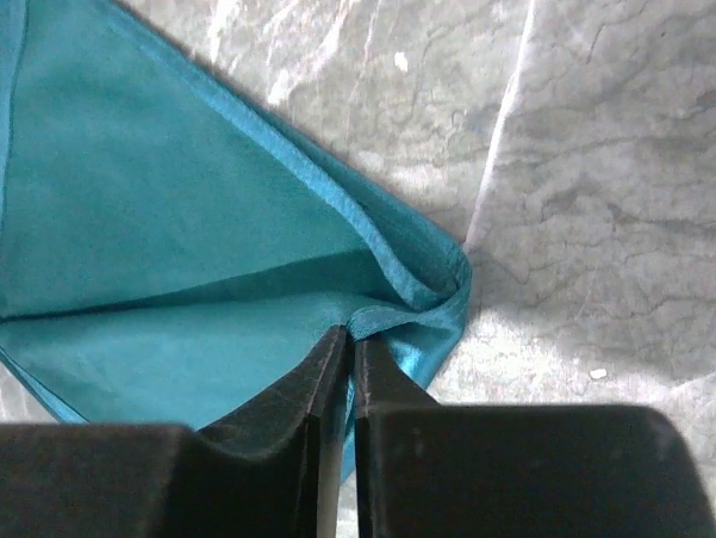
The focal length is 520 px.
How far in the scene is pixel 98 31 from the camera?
20.8cm

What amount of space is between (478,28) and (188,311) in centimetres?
16.3

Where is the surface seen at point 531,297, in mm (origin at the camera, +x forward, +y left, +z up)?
(152, -52, -9)

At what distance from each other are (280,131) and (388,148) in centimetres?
4.0

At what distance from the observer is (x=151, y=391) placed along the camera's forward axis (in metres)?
0.258

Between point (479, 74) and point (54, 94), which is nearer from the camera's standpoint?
point (479, 74)

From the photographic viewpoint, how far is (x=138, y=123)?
211 mm

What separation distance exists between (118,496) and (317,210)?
152mm

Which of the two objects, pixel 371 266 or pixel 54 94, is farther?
pixel 54 94

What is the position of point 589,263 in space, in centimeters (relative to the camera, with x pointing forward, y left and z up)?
(14.1, -6.4, 0.2)

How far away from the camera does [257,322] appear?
0.207 metres

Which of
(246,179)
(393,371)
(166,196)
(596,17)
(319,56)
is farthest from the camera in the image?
(166,196)

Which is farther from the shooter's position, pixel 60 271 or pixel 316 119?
pixel 60 271

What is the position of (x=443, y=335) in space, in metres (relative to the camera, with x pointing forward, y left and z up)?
(0.167, -0.028, -0.022)

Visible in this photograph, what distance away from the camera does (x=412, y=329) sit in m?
0.171

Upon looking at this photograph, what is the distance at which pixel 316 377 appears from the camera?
101mm

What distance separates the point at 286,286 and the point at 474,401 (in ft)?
0.265

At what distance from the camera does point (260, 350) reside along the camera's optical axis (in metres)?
0.211

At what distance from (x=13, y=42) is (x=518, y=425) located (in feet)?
0.926

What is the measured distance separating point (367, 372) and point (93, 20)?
191mm

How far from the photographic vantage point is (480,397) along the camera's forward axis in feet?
0.560

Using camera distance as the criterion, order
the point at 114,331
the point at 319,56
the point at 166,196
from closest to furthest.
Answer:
the point at 319,56 < the point at 166,196 < the point at 114,331

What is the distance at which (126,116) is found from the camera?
0.701 feet
